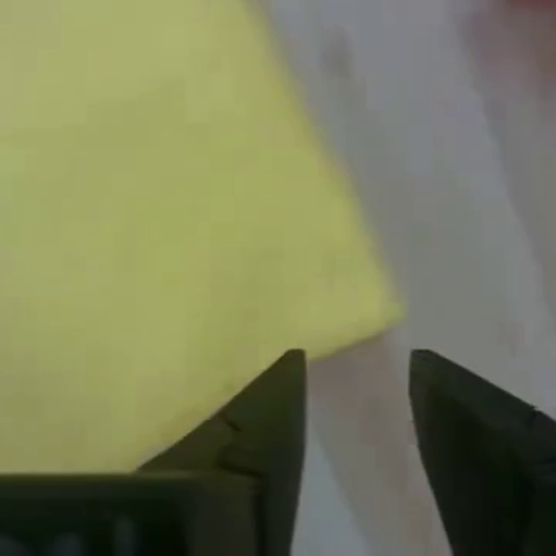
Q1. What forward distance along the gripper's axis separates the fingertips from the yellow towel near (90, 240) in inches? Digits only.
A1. 1.6

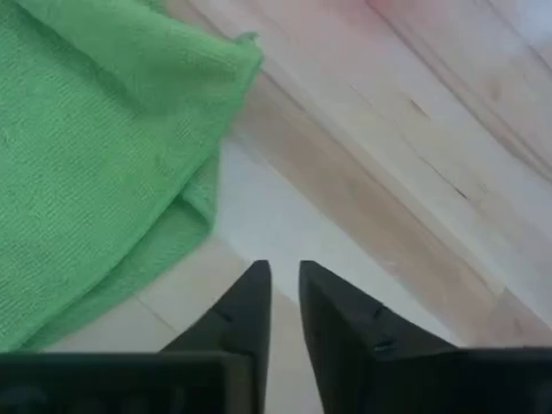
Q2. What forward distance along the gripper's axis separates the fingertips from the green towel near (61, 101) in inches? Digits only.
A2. 3.0

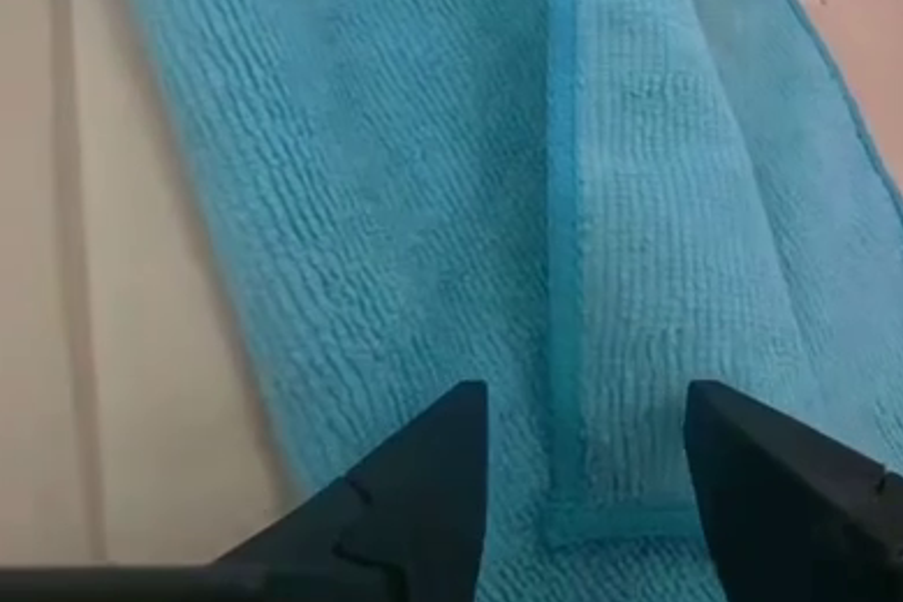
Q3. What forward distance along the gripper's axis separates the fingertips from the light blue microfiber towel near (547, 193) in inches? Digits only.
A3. 1.3

